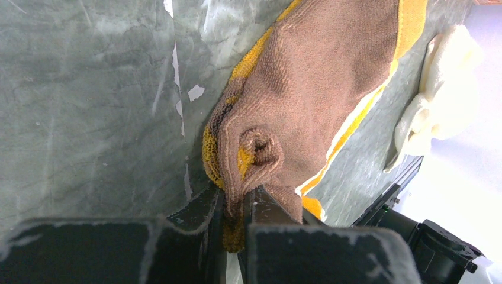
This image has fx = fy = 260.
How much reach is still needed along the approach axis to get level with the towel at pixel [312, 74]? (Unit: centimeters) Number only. 4.5
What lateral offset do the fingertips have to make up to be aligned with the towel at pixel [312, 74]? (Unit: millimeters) right 42
